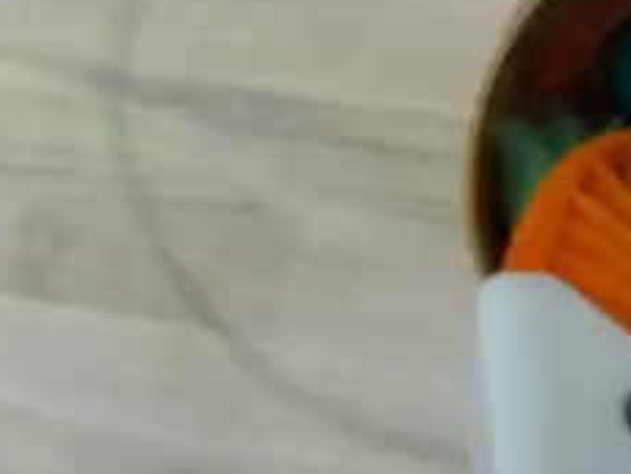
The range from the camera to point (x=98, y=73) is 16.5 in.
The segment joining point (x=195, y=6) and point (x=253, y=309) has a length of 4.7 in.
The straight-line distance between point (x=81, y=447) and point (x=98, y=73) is 5.9 in.
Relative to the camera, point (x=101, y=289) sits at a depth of 16.7 in.
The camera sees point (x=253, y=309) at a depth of 15.9 in.
